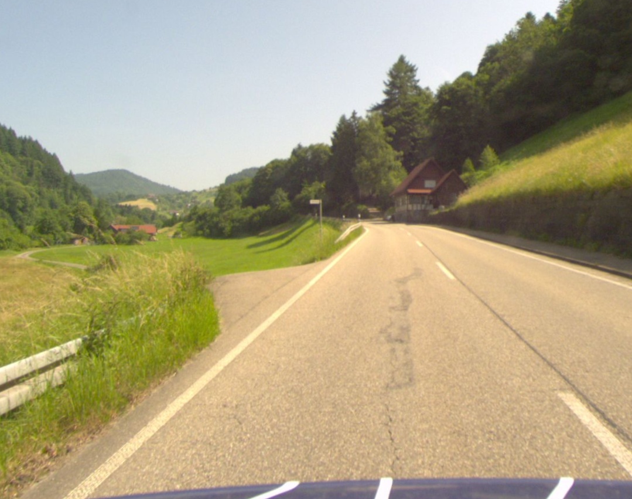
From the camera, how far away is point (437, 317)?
8.24 meters

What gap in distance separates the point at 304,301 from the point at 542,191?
685 inches

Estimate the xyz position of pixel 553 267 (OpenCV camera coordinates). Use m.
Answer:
(6.61, 0.52, 13.92)

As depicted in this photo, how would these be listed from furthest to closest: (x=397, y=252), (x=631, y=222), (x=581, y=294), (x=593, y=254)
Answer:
(x=397, y=252) → (x=593, y=254) → (x=631, y=222) → (x=581, y=294)

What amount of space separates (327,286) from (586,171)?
12775 mm

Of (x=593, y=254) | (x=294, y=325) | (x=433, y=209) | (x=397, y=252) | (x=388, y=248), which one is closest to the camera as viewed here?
(x=294, y=325)

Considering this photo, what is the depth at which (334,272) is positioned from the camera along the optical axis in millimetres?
14801

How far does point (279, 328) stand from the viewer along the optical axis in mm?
8110

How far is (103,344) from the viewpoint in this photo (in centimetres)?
520

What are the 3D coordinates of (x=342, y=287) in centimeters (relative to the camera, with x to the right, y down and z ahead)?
(70, 84, 1194)

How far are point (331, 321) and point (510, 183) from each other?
25.0 meters

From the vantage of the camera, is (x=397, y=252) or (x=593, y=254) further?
(x=397, y=252)

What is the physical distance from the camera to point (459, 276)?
12.9m

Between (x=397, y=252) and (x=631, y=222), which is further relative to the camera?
(x=397, y=252)

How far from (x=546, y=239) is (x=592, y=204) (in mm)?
4547

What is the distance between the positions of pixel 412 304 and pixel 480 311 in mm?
1322

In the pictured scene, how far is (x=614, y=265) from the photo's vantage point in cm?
1319

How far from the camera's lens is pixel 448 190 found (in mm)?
62342

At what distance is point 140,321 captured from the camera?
6.44m

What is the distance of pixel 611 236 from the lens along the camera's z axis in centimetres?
1529

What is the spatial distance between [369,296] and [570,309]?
3.86 metres

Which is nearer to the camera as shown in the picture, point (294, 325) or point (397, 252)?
point (294, 325)

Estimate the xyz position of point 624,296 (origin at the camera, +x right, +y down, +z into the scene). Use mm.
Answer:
(5713, 888, 9173)
